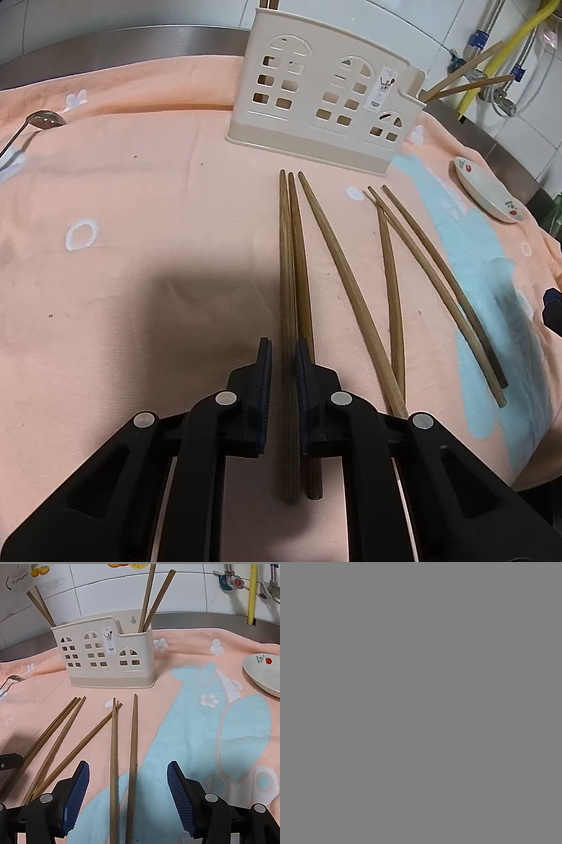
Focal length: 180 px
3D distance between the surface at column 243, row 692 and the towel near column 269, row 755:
15.0 cm.
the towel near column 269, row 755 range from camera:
17.7 cm.
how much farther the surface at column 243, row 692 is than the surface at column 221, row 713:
3.9 cm.
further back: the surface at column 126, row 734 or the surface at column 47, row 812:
The surface at column 126, row 734.
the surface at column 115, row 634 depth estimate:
27.6 cm.
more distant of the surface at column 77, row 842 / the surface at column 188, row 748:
The surface at column 188, row 748.
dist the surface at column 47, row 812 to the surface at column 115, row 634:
27.3 cm.
